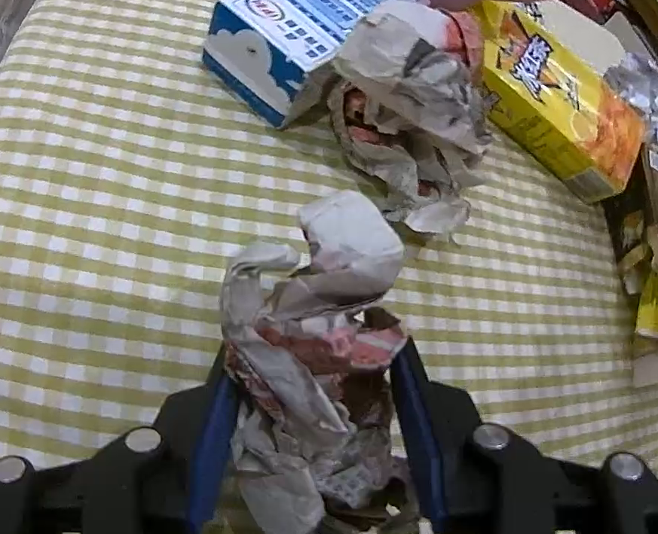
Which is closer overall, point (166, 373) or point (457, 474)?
point (457, 474)

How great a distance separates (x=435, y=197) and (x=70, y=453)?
0.157 metres

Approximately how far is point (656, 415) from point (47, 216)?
315mm

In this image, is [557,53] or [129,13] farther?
[557,53]

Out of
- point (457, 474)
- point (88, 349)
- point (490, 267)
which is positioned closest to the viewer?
point (457, 474)

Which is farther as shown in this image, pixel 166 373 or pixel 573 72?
pixel 573 72

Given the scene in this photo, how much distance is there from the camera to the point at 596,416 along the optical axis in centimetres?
19.4

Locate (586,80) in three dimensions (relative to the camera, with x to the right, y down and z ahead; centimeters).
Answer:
(15.0, -10.5, 22.4)

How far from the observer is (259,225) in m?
0.168

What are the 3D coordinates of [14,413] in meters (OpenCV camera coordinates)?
(-0.094, 0.046, 0.112)

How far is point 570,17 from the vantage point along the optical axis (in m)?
0.377

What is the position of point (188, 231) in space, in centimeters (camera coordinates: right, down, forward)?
(-4.9, -1.2, 15.6)

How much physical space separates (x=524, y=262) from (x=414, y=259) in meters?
0.064

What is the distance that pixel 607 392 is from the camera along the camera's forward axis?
202mm

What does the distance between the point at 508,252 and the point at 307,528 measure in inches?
6.35

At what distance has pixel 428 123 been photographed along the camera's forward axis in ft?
0.495

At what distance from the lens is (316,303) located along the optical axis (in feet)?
0.332

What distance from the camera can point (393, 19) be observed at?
13.4 cm

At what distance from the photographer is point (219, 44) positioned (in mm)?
172

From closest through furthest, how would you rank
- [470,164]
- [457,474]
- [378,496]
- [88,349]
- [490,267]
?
[457,474] < [378,496] < [88,349] < [470,164] < [490,267]

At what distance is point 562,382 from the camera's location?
193 mm

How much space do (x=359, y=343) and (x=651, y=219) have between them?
0.684 ft
